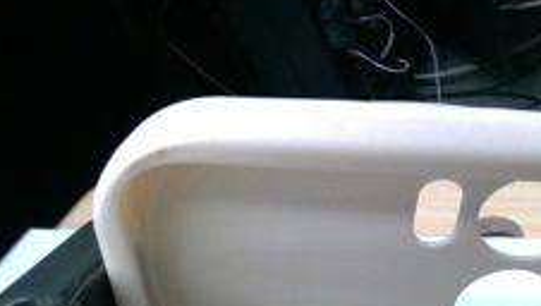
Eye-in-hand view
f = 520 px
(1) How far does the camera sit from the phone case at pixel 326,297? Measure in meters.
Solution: 0.078
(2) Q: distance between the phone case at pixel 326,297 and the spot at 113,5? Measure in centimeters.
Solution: 133.1
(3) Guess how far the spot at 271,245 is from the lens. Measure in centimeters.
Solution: 7.4
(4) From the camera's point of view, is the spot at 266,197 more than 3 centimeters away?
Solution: Yes
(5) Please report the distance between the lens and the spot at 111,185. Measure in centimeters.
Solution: 6.7
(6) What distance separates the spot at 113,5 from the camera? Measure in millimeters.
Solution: 1302
